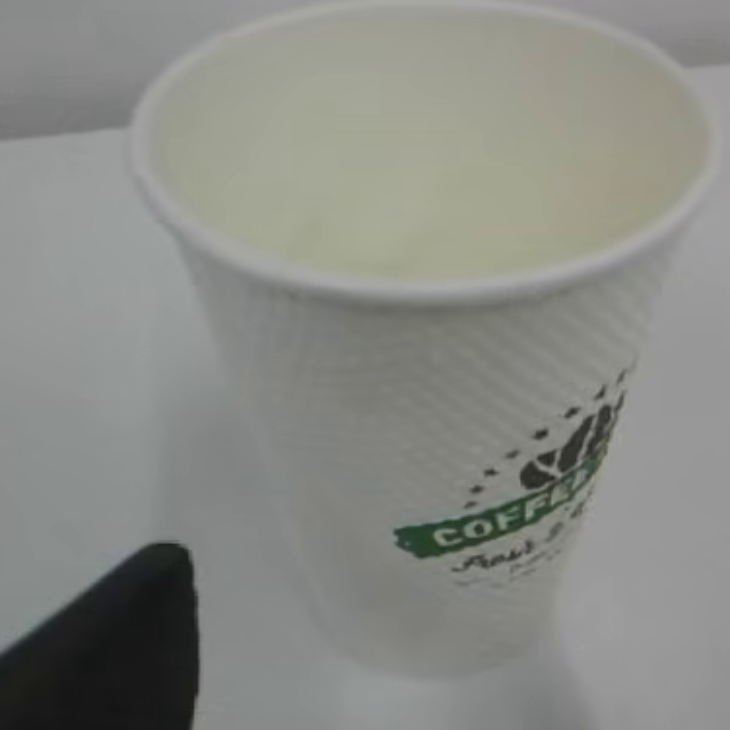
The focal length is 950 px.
Sanity check: how long is the cup located at <431, 315> really? (in cm) Roughly is fine. Number only.
=> 10
Tell me if the cup located at <431, 315> is wider than 9.7 cm. Reply YES or NO.
=> NO
